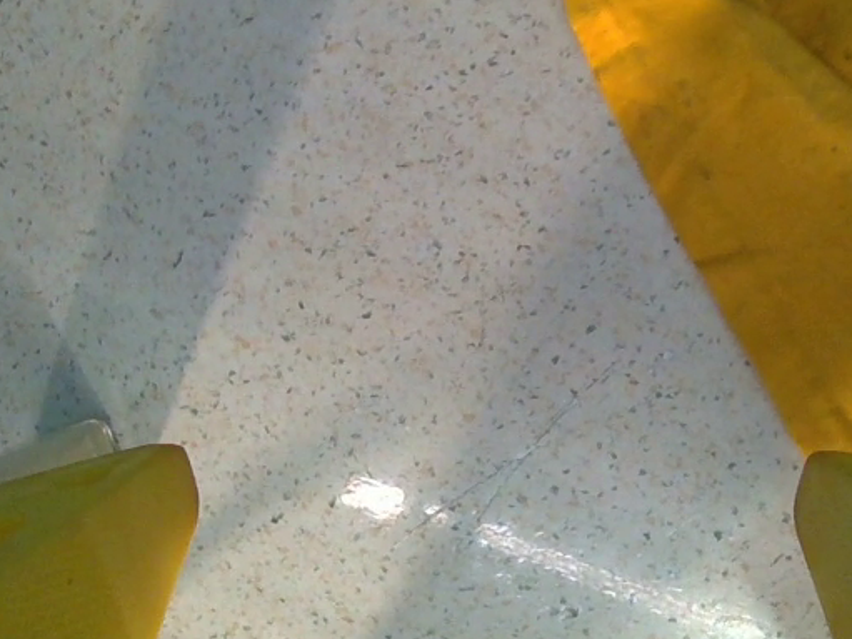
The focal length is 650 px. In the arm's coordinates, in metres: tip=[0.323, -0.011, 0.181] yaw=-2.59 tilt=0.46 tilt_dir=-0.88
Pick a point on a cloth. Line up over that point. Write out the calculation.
Cloth: pixel (792, 14)
Where the gripper would land: (524, 322)
Gap right in the picture ~ 0.101 m
Gap up in the picture ~ 0.119 m
Picture right, in the arm's axes = (cos(yaw), sin(yaw)) = (cos(-2.59), sin(-2.59)) = (-0.852, -0.524)
Picture up, in the arm's axes = (-sin(yaw), cos(yaw)) = (0.524, -0.852)
Move = gap right * picture right + gap up * picture up = 0.101 * (-0.852, -0.524) + 0.119 * (0.524, -0.852) = (-0.024, -0.154) m
Goal = tip + move = (0.323, -0.011) + (-0.024, -0.154) = (0.299, -0.165) m
Length of the move = sqrt((-0.024)**2 + (-0.154)**2) = 0.156 m
Lined up before moving (within 0.02 m)? 0.156 >= 0.02, so no
